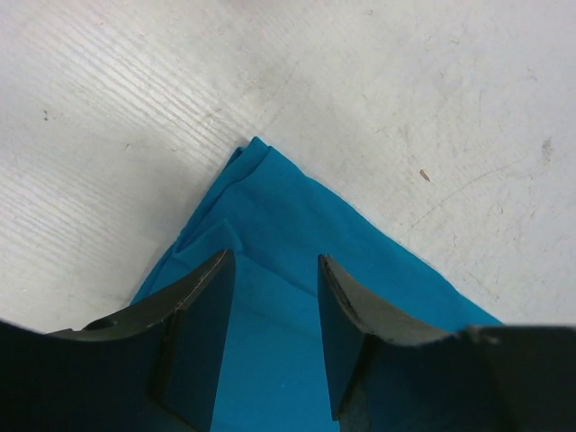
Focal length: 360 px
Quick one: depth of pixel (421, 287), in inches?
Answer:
10.7 inches
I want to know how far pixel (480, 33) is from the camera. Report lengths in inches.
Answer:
9.8 inches
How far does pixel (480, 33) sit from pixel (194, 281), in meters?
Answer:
0.265 meters
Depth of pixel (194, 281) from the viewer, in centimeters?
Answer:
10.6 centimeters
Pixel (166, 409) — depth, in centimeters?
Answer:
7.2 centimeters
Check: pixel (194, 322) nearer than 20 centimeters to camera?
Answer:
yes
